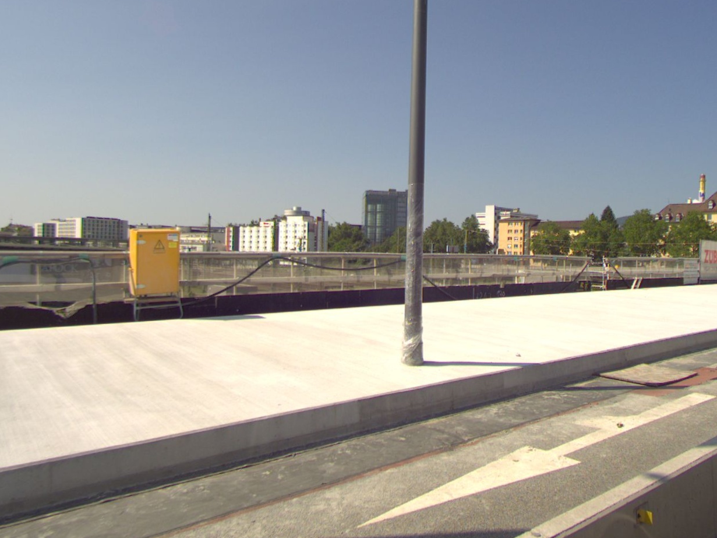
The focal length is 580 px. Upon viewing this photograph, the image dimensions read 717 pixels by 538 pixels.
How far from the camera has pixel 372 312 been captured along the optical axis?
35.5ft

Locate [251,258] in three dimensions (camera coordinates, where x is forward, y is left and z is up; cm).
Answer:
(1127, 205, 20)

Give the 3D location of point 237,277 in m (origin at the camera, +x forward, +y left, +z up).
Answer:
(11.15, 2.30, -0.14)

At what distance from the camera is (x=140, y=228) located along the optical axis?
9697 millimetres

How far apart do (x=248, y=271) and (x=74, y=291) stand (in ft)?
9.92

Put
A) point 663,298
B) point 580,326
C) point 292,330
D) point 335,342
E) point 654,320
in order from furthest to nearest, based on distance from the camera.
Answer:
point 663,298, point 654,320, point 580,326, point 292,330, point 335,342

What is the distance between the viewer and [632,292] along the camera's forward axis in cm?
1680

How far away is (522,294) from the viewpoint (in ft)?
50.0

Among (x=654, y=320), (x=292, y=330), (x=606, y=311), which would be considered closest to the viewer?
(x=292, y=330)

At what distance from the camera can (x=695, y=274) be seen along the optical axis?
79.0 feet

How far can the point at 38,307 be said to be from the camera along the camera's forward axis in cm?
907

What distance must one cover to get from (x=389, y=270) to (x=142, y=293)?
5602 mm

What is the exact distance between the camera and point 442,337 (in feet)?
27.5

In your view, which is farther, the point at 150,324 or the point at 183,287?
the point at 183,287

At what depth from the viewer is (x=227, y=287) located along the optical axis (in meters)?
10.9

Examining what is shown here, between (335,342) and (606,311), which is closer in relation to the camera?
(335,342)

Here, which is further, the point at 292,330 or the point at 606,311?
the point at 606,311

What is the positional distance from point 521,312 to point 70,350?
26.7 feet

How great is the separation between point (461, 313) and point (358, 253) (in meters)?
2.86

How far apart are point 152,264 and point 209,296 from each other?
4.41 feet

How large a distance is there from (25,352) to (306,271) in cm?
589

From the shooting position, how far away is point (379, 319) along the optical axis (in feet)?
33.2

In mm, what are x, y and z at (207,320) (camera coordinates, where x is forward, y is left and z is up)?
(9314, 2393, -787)
